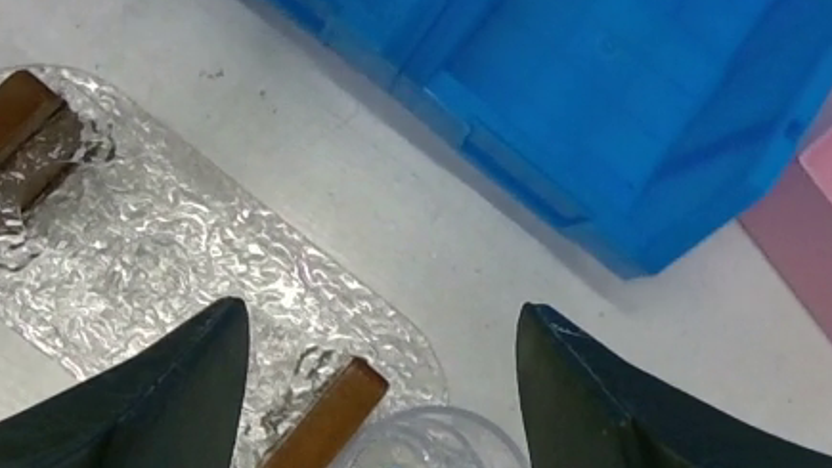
distance, fingertips to the brown block seen at (x=306, y=451) = 6.0 inches.
